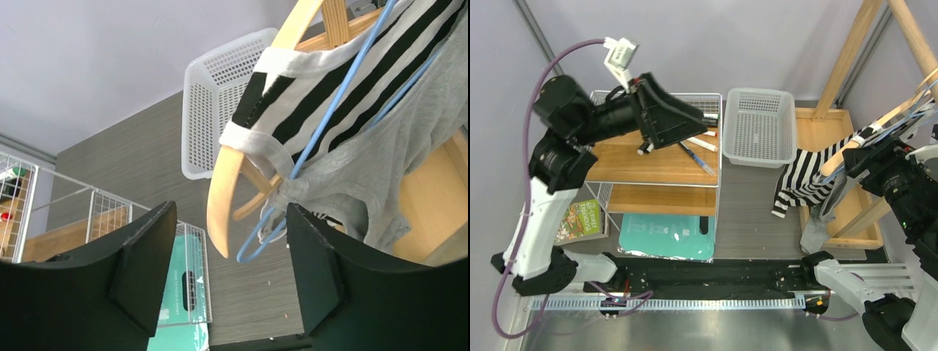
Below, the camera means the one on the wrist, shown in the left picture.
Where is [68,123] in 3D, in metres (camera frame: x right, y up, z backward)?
(-0.563, 0.175, -0.958)

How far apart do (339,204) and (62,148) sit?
3.546 feet

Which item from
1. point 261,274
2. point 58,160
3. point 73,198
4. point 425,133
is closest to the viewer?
point 425,133

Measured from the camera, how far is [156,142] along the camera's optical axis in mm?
867

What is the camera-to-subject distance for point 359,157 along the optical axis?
0.744ft

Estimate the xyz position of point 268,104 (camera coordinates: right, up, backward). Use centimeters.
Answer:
(1.7, 3.6, -14.7)

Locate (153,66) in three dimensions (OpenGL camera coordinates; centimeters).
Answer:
(-23.6, 31.2, -82.2)

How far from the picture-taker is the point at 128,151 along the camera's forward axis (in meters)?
0.91

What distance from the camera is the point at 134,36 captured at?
0.73 meters

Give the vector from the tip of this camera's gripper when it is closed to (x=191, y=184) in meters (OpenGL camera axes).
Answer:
(-0.112, -0.007, -0.602)

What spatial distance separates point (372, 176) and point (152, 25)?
0.67m

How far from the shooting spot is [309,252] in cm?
10.6

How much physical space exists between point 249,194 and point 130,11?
1.696 feet

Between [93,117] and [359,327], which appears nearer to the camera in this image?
[359,327]

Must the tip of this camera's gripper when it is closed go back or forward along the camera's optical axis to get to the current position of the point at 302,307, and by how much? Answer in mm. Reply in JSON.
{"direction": "back", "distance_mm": 30}

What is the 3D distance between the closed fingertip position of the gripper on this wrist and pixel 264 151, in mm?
43

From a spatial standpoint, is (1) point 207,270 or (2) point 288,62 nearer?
(2) point 288,62

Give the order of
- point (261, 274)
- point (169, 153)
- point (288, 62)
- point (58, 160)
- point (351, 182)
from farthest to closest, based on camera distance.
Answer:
point (58, 160)
point (169, 153)
point (261, 274)
point (351, 182)
point (288, 62)

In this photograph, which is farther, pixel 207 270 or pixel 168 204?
pixel 207 270

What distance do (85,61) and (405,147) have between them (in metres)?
0.80

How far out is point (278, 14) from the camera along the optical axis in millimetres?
749

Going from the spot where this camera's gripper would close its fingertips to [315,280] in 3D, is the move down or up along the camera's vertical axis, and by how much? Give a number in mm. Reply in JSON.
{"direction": "down", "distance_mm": 19}

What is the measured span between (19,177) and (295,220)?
1.132 feet

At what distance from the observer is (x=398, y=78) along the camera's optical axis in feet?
0.76

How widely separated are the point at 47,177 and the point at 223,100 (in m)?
0.73

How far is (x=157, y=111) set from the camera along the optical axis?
0.92 m

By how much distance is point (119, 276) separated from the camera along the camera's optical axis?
0.08 meters
